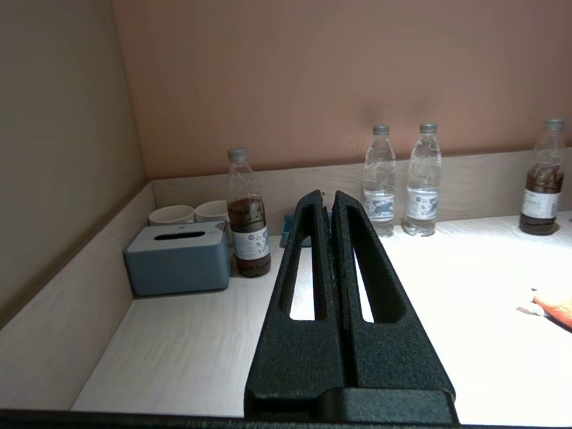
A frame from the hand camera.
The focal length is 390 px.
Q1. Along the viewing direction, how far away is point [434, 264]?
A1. 70 cm.

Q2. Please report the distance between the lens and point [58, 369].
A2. 44 cm.

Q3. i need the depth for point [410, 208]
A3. 80 cm.

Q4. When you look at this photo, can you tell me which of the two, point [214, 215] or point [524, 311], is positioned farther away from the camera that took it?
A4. Point [214, 215].

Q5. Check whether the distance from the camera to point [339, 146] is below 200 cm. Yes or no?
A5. Yes.

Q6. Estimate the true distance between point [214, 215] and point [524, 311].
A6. 56 cm.

